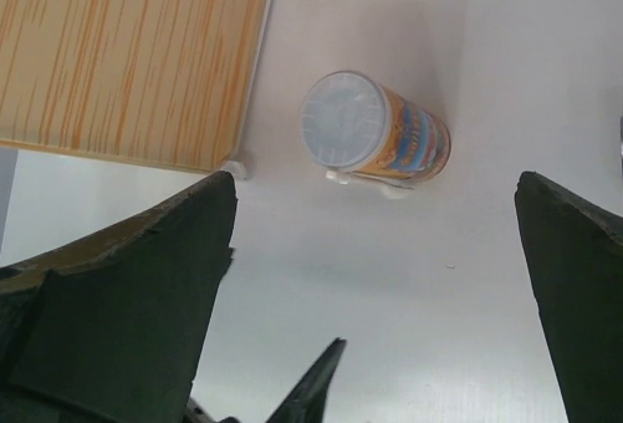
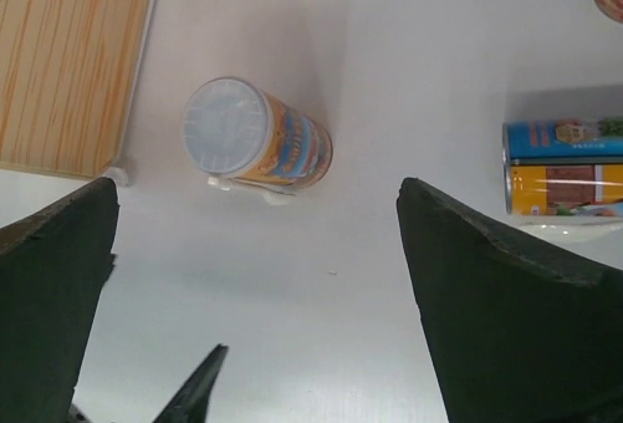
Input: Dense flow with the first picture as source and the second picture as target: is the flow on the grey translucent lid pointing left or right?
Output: left
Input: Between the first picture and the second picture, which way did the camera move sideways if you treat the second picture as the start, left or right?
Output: left
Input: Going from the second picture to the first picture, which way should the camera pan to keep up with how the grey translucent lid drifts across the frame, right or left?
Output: right
